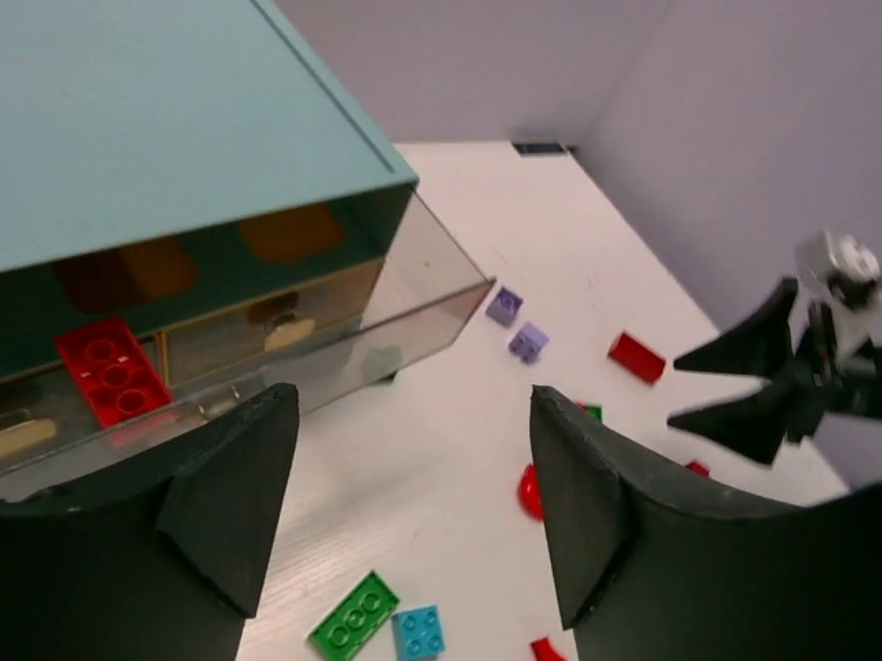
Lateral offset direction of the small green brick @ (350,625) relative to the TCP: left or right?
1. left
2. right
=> 1
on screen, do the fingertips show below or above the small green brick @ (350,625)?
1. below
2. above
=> 2
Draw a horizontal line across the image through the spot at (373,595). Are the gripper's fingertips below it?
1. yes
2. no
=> 2
